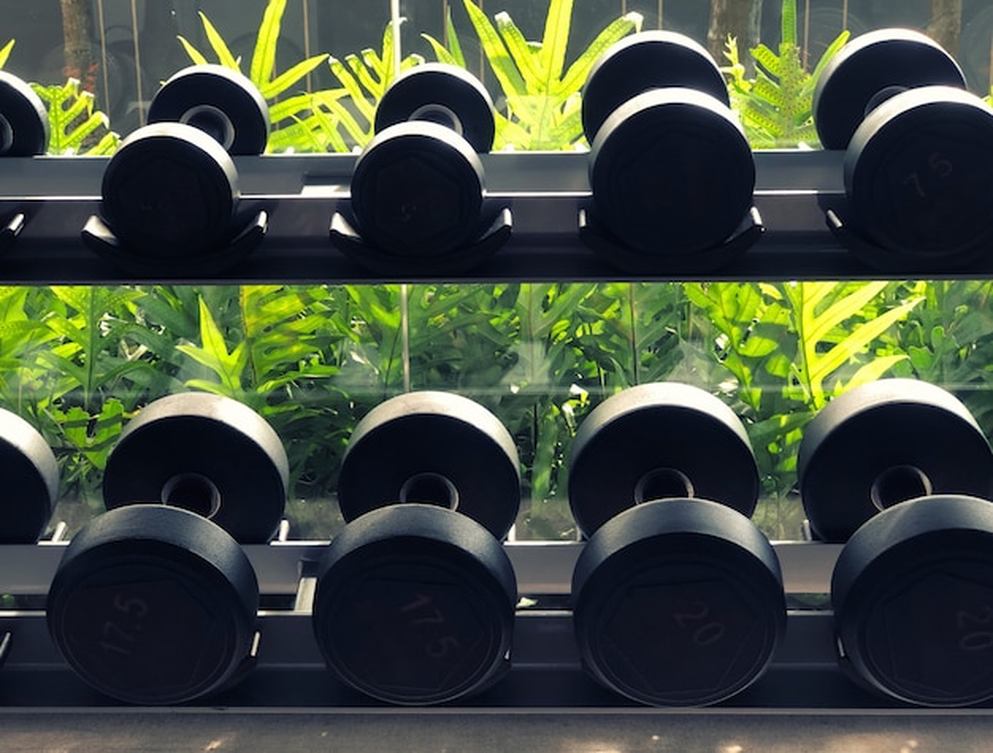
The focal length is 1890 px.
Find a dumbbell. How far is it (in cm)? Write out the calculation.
Location: (670, 550)
Edge pixels: (651, 386), (692, 703)
Size in the image = √((692 - 651)² + (703 - 386)²) = 320 px
Actual size ≈ 26.0 cm
Distance = focal length · actual size / size in the image = 1890 · 26.0 / 320 = 153.6 cm
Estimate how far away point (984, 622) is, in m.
1.507
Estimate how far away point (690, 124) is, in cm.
149.5
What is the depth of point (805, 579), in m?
1.726
